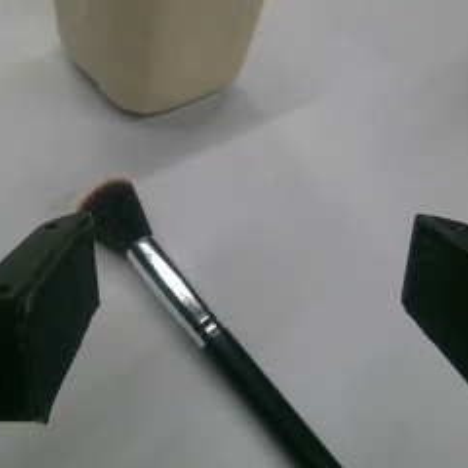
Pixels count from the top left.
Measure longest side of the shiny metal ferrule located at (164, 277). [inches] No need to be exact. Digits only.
2

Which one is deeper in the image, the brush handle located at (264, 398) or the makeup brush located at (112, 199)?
makeup brush

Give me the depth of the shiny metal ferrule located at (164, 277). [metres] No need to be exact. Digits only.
0.16

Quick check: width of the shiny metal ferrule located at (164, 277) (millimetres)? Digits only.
12

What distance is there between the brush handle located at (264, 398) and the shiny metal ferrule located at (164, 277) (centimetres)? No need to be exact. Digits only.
6

